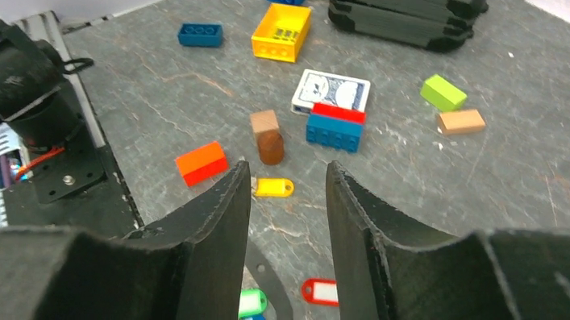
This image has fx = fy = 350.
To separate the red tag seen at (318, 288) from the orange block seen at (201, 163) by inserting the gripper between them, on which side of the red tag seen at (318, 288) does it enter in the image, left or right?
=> left
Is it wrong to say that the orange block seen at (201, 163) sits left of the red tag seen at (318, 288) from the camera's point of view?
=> no
